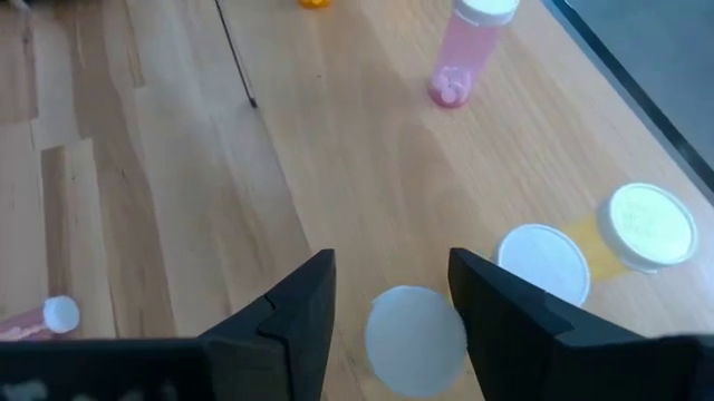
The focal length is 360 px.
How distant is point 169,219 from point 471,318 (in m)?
0.30

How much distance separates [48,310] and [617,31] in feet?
7.17

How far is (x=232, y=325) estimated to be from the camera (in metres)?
0.06

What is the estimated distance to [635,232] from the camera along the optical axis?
0.338 ft

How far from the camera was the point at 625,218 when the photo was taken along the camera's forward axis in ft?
0.34

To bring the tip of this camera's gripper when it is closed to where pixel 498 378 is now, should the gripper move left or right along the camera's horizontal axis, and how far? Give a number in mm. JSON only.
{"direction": "right", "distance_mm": 18}

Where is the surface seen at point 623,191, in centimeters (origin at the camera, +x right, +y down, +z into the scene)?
(7.9, -0.3, 10.9)

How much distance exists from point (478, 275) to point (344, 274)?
0.08 m

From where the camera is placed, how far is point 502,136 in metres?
0.19

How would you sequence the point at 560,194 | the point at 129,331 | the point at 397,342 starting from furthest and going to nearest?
the point at 129,331 > the point at 560,194 > the point at 397,342

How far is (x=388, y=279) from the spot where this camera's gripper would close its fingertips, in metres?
0.05

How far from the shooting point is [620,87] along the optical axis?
154.0 centimetres

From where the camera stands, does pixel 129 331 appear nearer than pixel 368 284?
No

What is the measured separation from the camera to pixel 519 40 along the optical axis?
22.5cm

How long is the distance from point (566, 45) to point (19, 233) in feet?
1.45

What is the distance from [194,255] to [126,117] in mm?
166

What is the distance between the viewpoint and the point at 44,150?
334 millimetres

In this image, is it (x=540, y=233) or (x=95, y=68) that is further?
(x=95, y=68)

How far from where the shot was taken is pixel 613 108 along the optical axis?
208 mm

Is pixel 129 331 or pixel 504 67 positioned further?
pixel 129 331

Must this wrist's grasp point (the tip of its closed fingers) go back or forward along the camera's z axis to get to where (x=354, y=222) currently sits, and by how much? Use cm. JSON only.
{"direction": "forward", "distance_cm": 5.8}

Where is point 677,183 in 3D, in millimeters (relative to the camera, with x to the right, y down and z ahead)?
(164, -9, 187)

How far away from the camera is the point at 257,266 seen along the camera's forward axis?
30.3cm

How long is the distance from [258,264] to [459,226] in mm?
194

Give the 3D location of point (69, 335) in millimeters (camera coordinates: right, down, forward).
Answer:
(-224, 103, 272)

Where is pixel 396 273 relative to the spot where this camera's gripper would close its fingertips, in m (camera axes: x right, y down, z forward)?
(0.004, 0.013, 0.050)

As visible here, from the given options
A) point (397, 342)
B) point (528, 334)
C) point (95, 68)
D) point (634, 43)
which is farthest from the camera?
point (634, 43)
